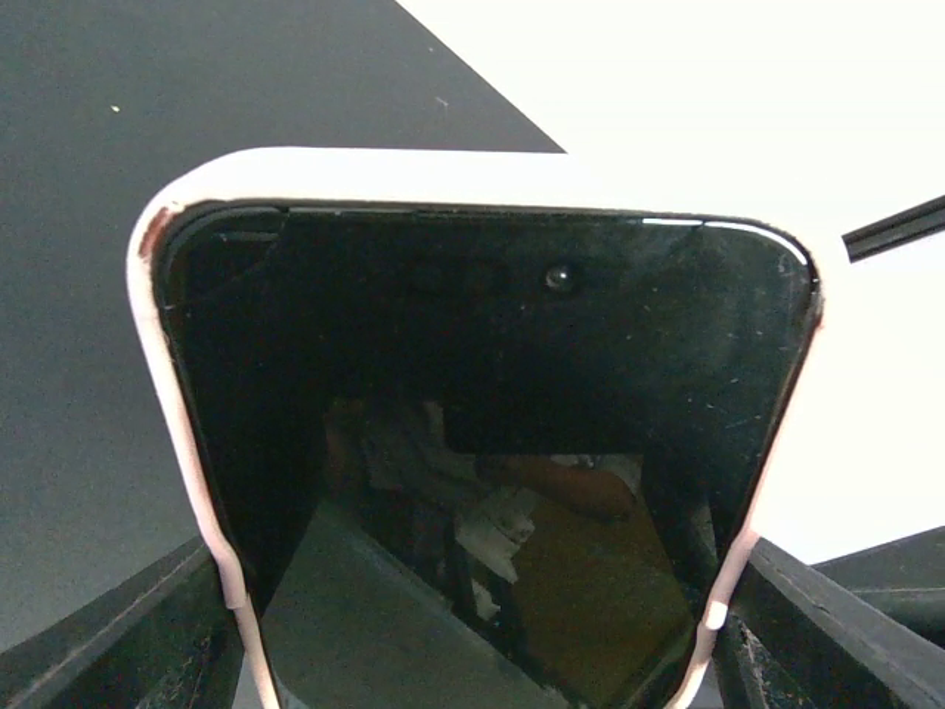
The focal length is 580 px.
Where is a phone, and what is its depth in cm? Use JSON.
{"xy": [474, 398], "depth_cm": 7.9}
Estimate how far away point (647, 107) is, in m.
0.60
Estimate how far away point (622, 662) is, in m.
0.10
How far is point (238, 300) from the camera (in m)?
0.07
